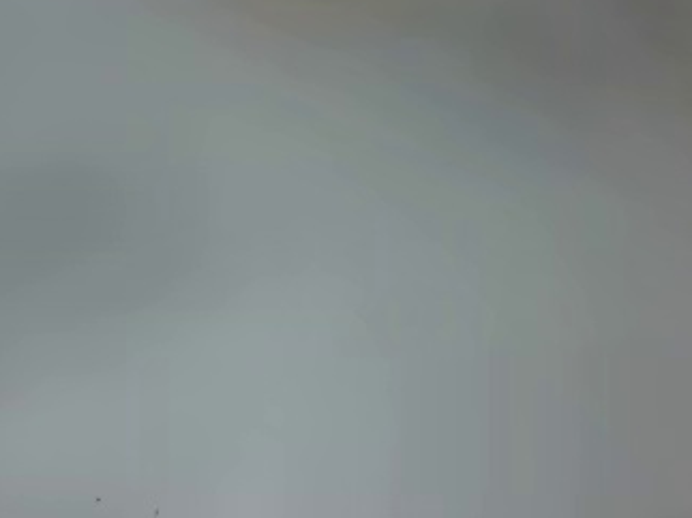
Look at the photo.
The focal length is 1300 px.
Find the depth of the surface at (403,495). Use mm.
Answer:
around 382 mm
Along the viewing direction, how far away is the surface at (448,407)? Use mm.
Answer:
around 396 mm
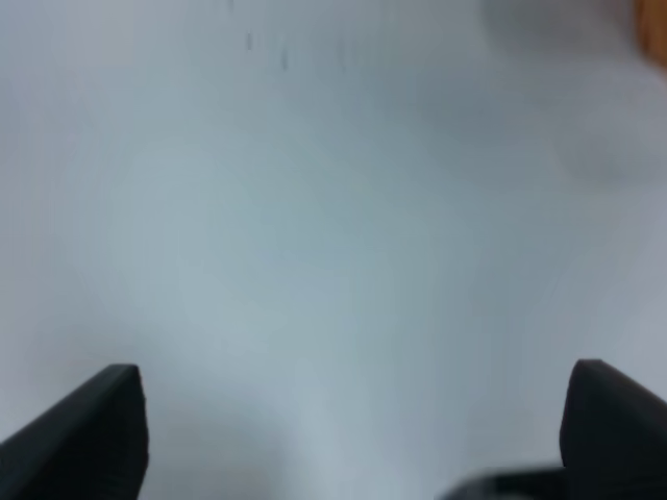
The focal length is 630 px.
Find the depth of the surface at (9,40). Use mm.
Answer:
around 372 mm
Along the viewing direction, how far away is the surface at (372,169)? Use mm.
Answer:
around 389 mm
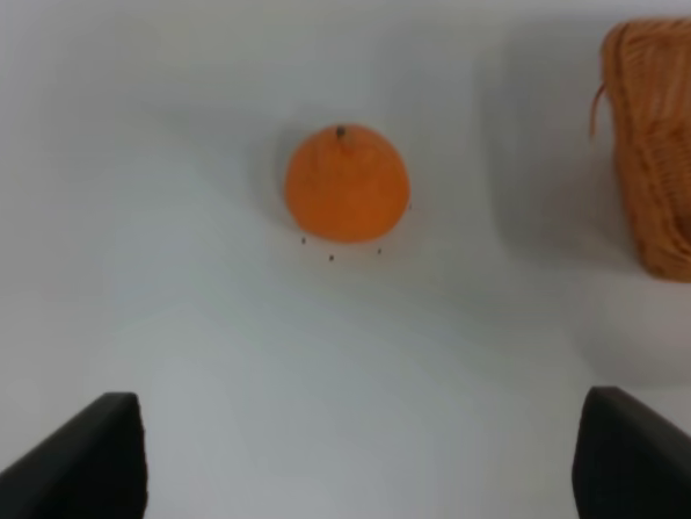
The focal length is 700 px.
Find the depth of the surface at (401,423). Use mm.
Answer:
around 439 mm
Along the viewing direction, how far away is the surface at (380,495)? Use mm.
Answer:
around 423 mm
